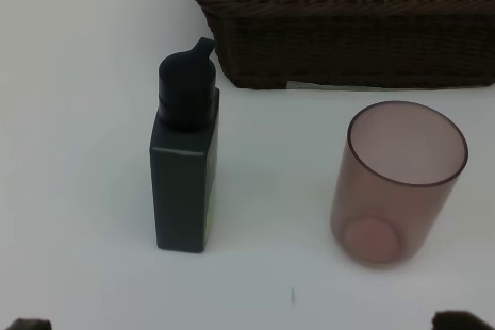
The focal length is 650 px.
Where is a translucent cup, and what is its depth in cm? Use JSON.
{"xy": [406, 153], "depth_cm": 41.1}
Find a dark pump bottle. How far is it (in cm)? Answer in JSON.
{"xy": [183, 145], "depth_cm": 36.6}
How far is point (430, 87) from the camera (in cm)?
55.1
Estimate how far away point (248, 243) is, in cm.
44.8
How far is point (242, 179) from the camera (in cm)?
48.5
